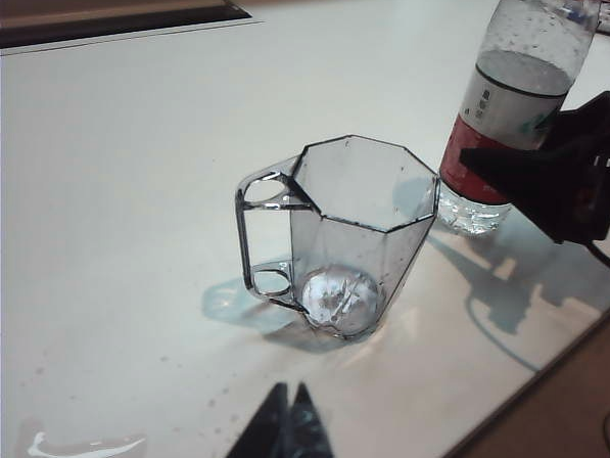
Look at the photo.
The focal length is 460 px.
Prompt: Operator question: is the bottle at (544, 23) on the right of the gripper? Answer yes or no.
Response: Yes.

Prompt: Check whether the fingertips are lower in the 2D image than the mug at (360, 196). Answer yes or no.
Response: Yes.

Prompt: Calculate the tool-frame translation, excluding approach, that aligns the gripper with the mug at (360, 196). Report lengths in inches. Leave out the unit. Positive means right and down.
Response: [0.9, 1.9]

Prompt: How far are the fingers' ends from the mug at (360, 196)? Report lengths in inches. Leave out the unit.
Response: 7.9

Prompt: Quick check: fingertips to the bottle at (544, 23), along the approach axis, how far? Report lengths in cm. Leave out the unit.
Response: 22.7

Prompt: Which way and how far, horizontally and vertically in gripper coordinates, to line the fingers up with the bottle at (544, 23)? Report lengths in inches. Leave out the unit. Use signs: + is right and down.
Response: [5.0, -1.8]

